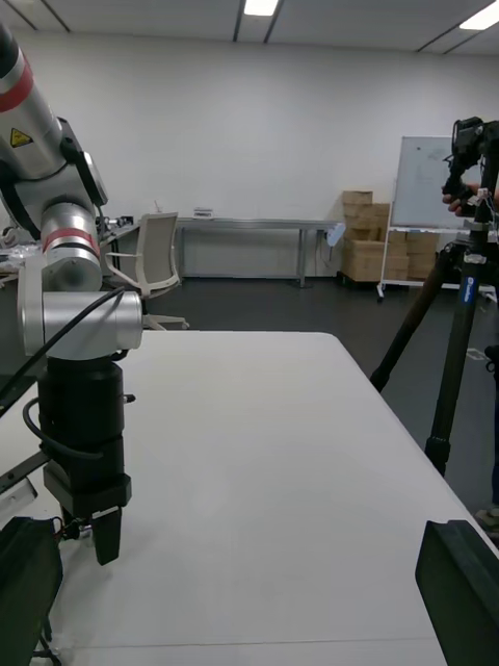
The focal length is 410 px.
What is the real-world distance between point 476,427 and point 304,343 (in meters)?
1.767

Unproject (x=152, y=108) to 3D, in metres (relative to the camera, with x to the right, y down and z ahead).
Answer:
(-1.091, -2.693, 4.844)

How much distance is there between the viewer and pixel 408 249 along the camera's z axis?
4846mm

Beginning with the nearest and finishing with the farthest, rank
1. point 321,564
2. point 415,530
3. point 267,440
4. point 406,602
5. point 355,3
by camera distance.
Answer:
point 406,602 < point 321,564 < point 415,530 < point 267,440 < point 355,3

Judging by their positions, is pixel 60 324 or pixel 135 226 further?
pixel 135 226

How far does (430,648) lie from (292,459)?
0.297 metres

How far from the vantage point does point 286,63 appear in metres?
4.759

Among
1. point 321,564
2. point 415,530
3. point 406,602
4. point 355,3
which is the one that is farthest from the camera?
point 355,3

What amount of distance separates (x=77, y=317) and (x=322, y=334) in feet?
3.067

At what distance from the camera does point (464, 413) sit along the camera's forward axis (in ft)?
8.136

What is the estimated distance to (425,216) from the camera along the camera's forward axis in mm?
4494

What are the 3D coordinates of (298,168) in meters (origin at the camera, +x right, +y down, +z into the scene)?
(0.685, -2.062, 5.058)

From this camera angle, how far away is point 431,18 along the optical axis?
4141 mm

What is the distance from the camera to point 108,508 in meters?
0.417

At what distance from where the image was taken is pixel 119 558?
1.464 feet

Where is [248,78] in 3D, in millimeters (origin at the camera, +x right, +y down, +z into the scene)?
(63, -3022, 4791)

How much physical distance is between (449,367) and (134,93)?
5.162 m

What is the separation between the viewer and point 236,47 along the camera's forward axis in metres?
4.701

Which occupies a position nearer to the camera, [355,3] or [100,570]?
[100,570]

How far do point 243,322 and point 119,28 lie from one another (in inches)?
144.04

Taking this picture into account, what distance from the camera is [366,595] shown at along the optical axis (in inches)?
16.13

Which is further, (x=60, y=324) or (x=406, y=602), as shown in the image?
(x=406, y=602)

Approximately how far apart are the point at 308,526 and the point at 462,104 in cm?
594.6
